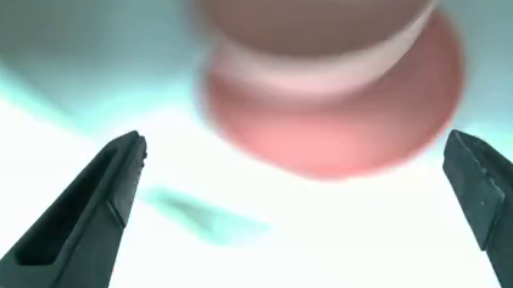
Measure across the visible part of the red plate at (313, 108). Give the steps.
True span ≈ 16.4 cm
Endpoints: (215, 125), (461, 83)
Apparent span = sqrt((461 - 215)^2 + (125 - 83)^2) = 250 px
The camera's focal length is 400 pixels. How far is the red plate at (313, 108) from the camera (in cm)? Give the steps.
Depth = focal length * true span / apparent span = 400 * 16.4 / 250 = 26.2 cm
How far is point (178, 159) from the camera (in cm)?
28.1
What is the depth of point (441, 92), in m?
0.252
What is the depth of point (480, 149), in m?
0.110
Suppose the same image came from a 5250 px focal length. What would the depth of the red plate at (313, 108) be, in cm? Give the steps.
Depth = focal length * true span / apparent span = 5250 * 16.4 / 250 = 344.4 cm
